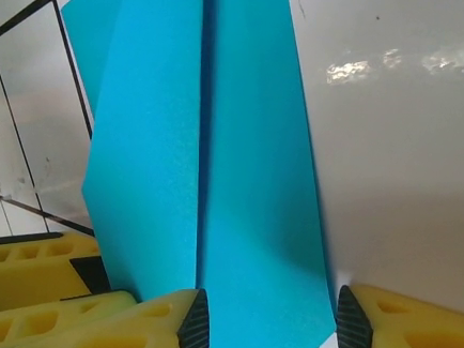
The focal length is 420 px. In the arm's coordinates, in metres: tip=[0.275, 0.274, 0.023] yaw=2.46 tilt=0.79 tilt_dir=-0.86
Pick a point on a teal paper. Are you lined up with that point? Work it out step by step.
Teal paper: at (140, 190)
Where the gripper would land if lowered straight down: (302, 288)
Gap right in the image ≈ -0.054 m
Gap up in the image ≈ 0.013 m
Image right, in the arm's axes = (cos(yaw), sin(yaw)) = (cos(2.46), sin(2.46)) = (-0.777, 0.630)
Image up, in the arm's axes = (-sin(yaw), cos(yaw)) = (-0.630, -0.777)
Move = gap right × image right + gap up × image up = -0.054 × (-0.777, 0.630) + 0.013 × (-0.630, -0.777) = (0.034, -0.044) m
New position = tip + move = (0.275, 0.274) + (0.034, -0.044) = (0.309, 0.230) m
Distance to move = √(0.034² + (-0.044)²) = 0.056 m
Lined up (within 0.02 m)? 0.056 ≥ 0.02, so no
